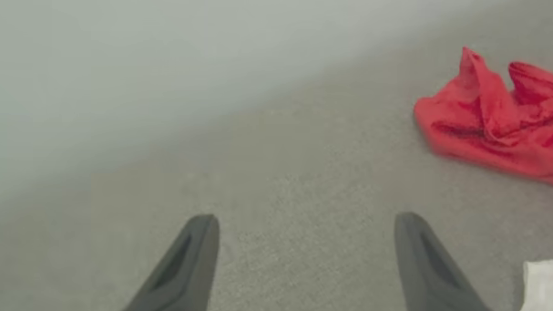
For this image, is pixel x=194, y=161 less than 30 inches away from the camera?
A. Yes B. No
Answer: A
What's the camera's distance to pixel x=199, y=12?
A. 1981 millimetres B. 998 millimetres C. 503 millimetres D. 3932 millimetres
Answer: C
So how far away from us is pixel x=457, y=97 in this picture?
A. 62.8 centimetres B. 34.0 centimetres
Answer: B
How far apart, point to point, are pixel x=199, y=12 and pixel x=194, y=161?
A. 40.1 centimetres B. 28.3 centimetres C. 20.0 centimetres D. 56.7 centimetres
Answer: C
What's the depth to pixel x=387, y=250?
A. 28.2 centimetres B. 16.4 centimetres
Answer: A
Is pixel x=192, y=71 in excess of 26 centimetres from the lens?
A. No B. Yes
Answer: B
